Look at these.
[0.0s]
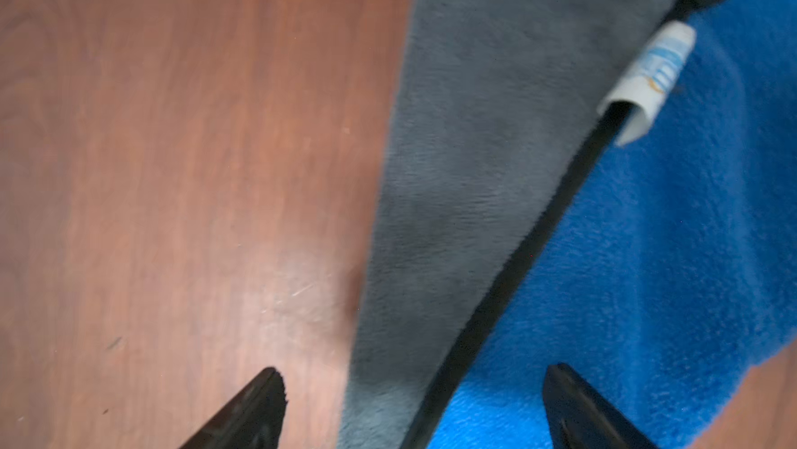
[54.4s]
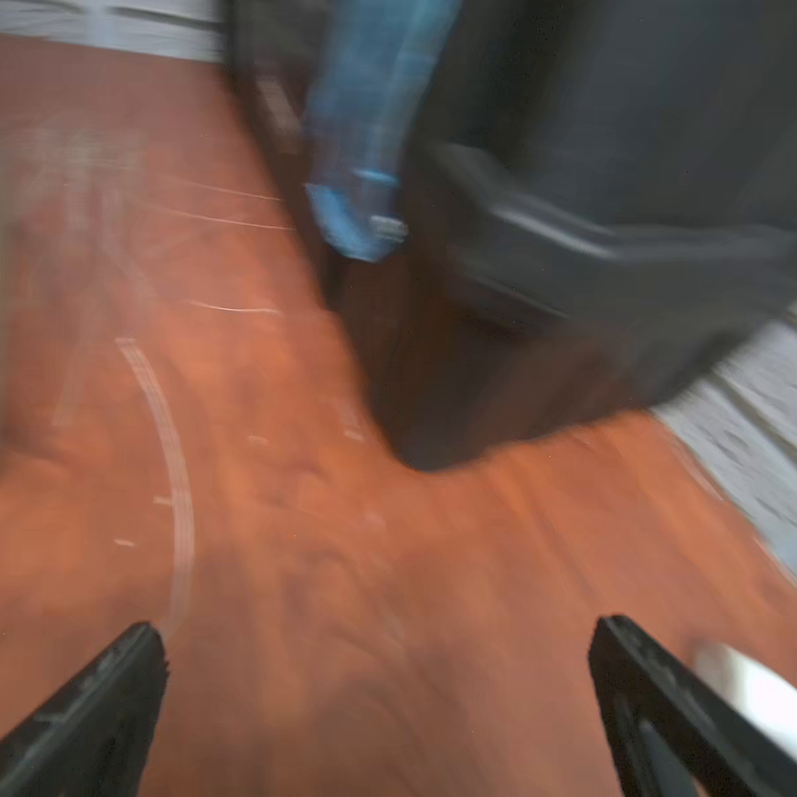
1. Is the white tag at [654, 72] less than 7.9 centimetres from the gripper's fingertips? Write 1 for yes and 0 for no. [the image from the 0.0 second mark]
0
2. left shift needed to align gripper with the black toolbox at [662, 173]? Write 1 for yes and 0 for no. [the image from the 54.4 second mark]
0
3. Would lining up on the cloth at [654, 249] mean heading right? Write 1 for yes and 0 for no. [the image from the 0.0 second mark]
1
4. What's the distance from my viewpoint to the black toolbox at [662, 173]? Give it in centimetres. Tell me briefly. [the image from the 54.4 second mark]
The depth is 10.5 centimetres.
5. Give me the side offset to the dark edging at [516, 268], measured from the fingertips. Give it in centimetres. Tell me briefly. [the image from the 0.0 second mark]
Roughly 3.6 centimetres right for the dark edging at [516, 268].
